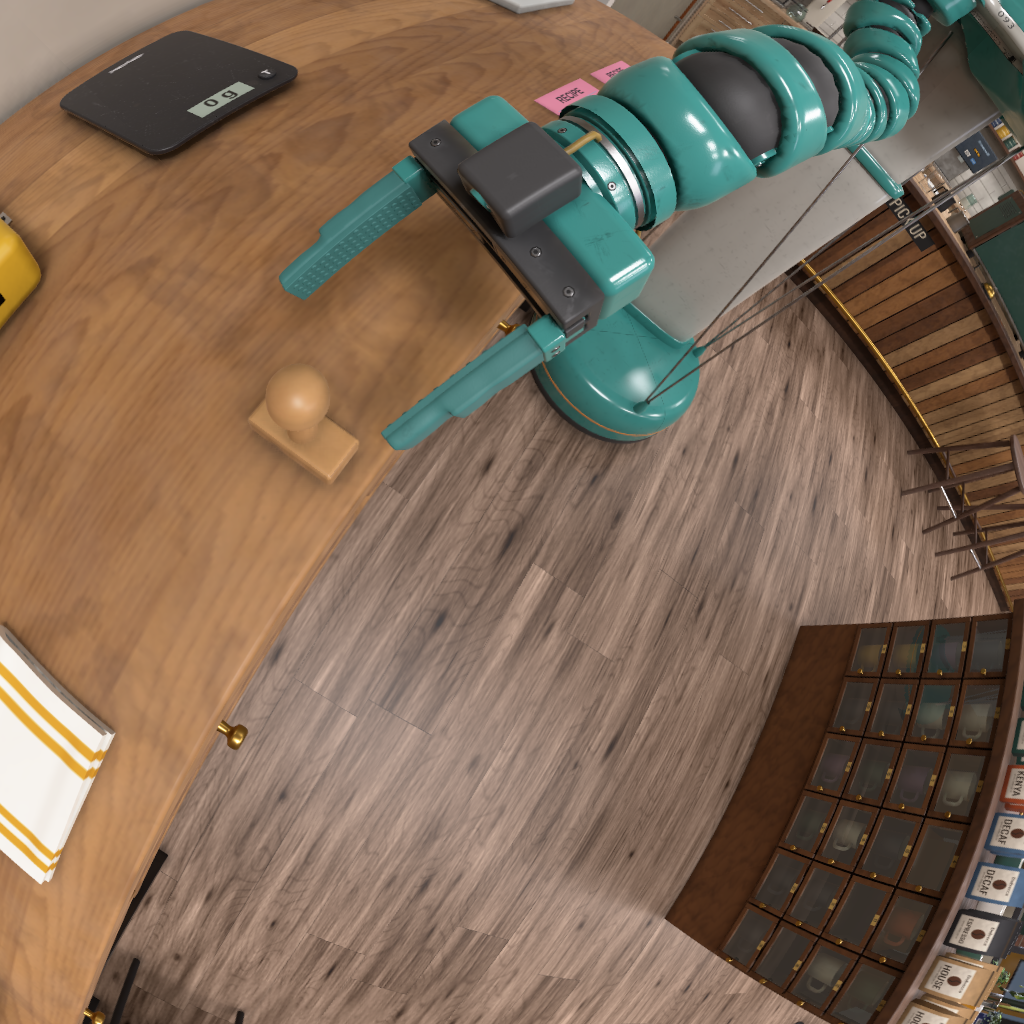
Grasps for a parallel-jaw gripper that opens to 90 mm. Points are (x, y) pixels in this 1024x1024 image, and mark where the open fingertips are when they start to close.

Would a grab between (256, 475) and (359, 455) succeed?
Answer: No

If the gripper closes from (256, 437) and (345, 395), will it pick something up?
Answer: Yes

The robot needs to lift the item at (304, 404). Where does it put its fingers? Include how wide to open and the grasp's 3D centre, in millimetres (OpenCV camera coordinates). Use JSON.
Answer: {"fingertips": [[249, 421], [349, 402]], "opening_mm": 52, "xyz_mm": [-106, -50, 224]}

